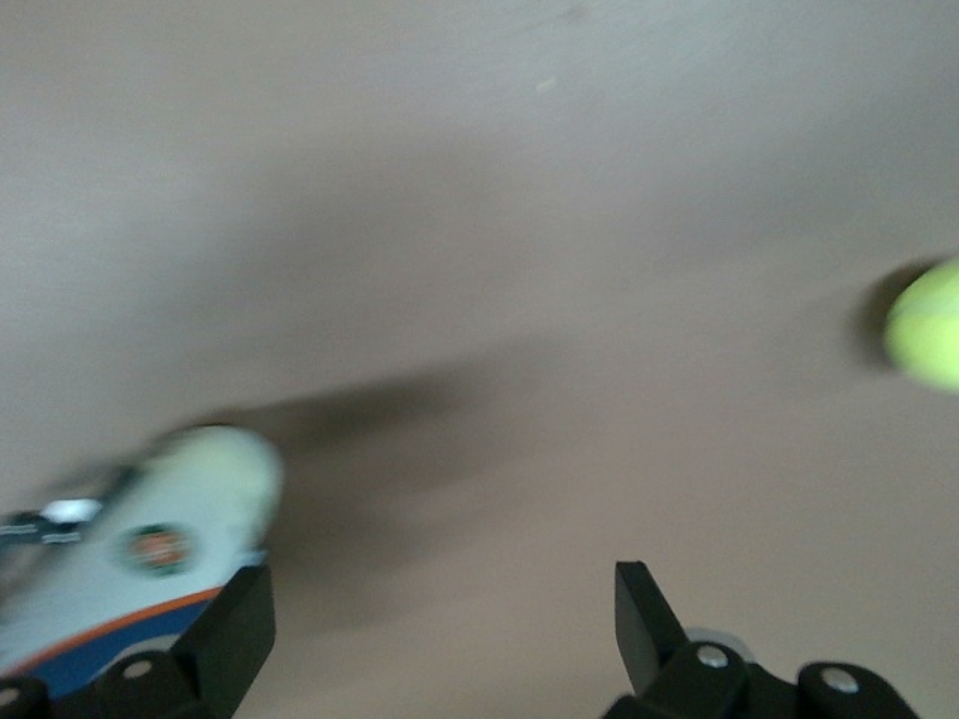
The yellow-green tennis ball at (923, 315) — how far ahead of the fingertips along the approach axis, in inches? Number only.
5.6

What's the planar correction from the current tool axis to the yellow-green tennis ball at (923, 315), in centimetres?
right: 24.2; up: 6.8

